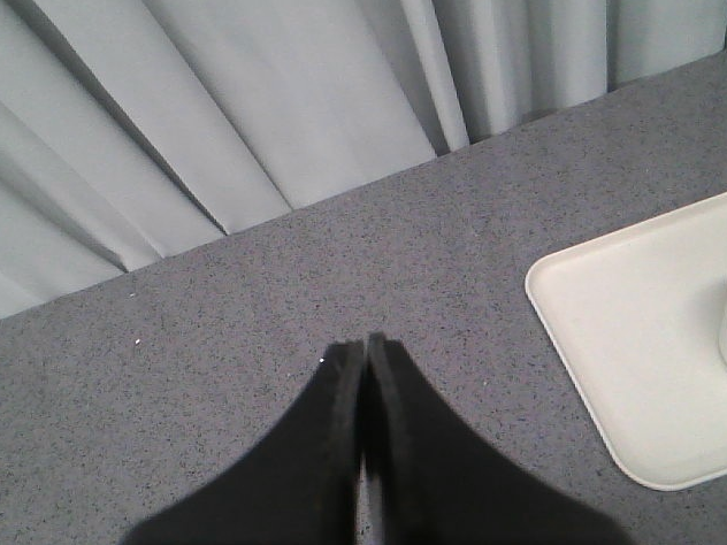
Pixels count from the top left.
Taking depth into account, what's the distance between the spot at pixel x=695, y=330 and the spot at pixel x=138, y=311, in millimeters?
About 572 millimeters
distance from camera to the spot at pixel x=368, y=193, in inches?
About 26.6 inches
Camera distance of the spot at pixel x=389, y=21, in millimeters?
About 568 millimeters
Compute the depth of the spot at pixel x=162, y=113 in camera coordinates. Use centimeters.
About 55.3 centimeters
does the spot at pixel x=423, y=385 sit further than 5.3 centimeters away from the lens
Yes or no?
Yes
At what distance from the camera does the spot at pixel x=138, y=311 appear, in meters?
About 0.673 meters
